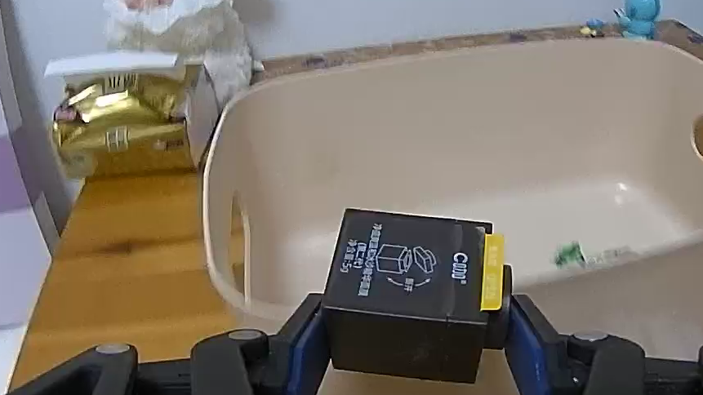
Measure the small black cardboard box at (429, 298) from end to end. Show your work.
Physical size ≈ 4.0 cm
Opposite edges: (325, 287), (504, 306)
Apparent size = √((504 - 325)² + (306 - 287)²) = 180 px
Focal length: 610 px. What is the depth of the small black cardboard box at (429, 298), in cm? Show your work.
Distance = focal length × physical size / apparent size = 610 × 4.0 / 180 = 13.6 cm
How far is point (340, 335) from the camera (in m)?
0.134
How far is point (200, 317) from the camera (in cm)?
35.4
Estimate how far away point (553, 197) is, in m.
0.436
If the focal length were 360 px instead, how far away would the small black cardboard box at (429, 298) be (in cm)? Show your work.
Distance = focal length × physical size / apparent size = 360 × 4.0 / 180 = 8.0 cm
